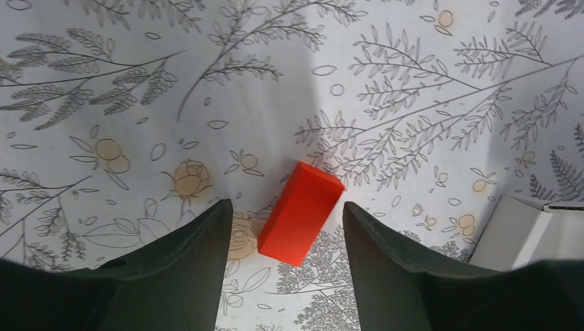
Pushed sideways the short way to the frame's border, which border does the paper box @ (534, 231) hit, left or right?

Right.

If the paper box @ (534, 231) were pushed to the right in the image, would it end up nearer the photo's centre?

No.

